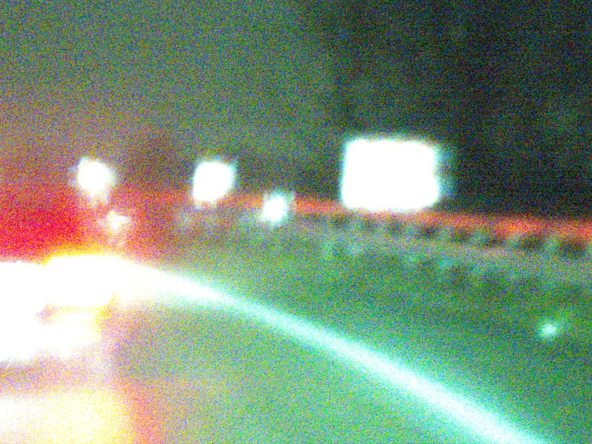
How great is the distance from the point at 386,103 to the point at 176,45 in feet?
26.9

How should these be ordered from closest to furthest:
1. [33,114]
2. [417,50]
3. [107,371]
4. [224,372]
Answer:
[107,371] → [224,372] → [417,50] → [33,114]

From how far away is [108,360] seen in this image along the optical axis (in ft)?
40.1

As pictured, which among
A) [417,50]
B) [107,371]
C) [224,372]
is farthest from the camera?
[417,50]

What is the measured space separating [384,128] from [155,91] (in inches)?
330

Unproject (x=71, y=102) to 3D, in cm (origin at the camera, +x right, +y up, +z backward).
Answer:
(-590, 312, -4193)

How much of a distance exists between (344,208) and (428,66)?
2860 mm

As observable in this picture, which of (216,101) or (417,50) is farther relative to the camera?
(216,101)

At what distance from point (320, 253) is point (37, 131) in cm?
2254

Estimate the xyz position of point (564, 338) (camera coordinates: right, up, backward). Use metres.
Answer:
(2.80, -1.21, -16.81)

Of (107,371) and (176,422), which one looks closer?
(176,422)

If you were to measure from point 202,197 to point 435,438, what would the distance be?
25393 mm

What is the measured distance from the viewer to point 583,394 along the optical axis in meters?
12.2

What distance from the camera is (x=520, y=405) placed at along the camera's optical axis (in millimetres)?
11132

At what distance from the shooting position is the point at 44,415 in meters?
11.4

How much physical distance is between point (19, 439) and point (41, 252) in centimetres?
246

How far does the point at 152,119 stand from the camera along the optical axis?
35.1 m

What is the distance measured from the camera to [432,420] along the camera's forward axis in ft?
35.3

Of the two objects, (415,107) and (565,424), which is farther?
(415,107)

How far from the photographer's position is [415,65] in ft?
92.2

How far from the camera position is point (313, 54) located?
92.5 feet

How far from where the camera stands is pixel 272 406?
38.2 ft

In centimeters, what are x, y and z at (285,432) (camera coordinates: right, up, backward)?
(-7, -133, -1024)
